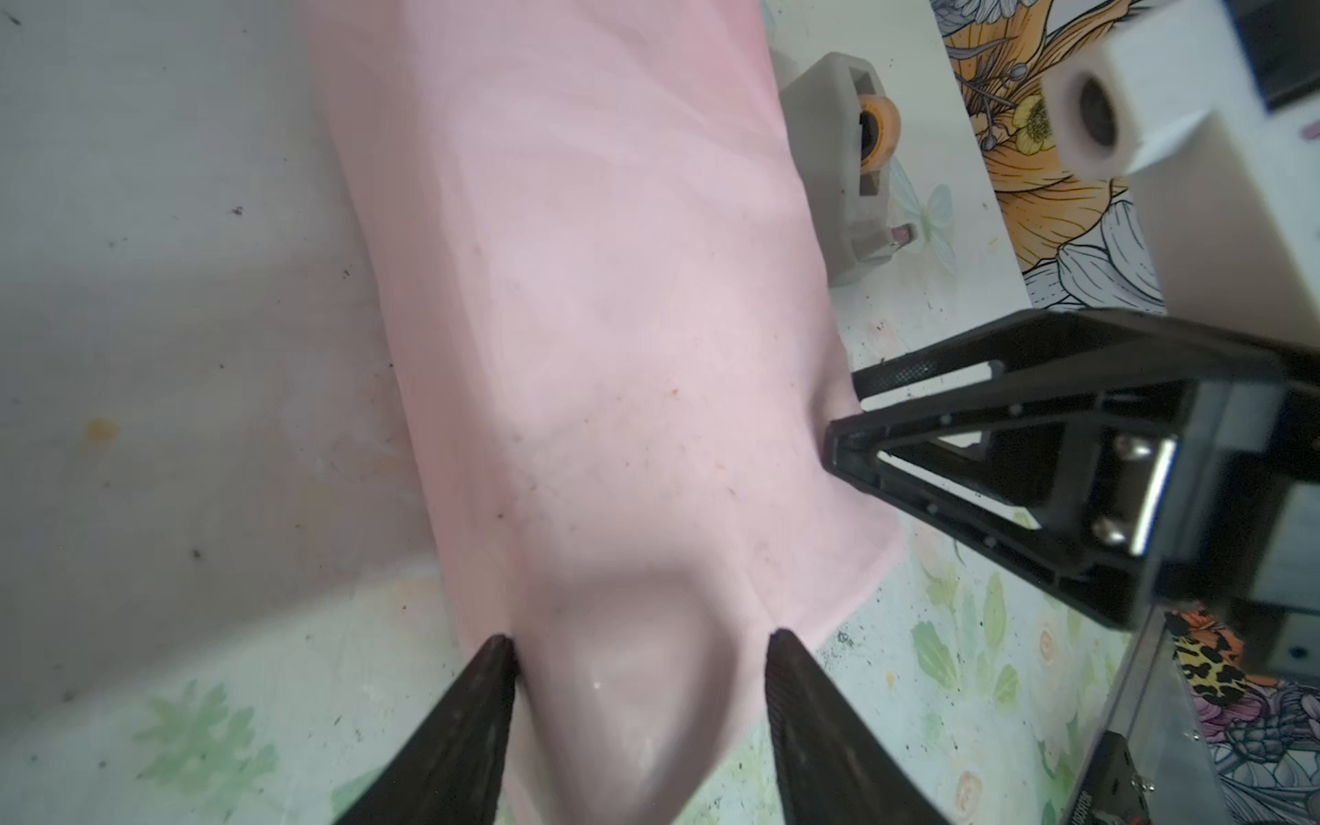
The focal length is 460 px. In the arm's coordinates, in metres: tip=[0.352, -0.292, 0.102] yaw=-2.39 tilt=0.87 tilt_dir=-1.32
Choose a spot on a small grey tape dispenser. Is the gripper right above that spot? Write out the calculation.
Small grey tape dispenser: pixel (849, 163)
Where the gripper would land: (516, 608)
Gap right in the picture: about 0.165 m
Gap up in the picture: about 0.216 m
Picture right, in the arm's axes = (cos(yaw), sin(yaw)) = (cos(-2.39), sin(-2.39)) = (-0.731, -0.683)
Picture up, in the arm's axes = (-sin(yaw), cos(yaw)) = (0.683, -0.731)
Move = gap right * picture right + gap up * picture up = 0.165 * (-0.731, -0.683) + 0.216 * (0.683, -0.731) = (0.027, -0.271) m
Goal = tip + move = (0.352, -0.292) + (0.027, -0.271) = (0.379, -0.563) m
Length of the move = sqrt(0.027^2 + (-0.271)^2) = 0.272 m
Lined up (within 0.02 m)? 0.272 >= 0.02, so no
